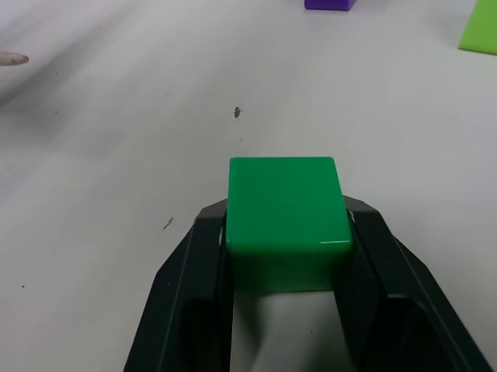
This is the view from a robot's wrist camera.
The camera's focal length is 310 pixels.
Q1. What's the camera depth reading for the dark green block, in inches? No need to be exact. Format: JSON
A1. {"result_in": 3}

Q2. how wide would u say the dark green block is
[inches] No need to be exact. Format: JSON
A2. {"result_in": 1}

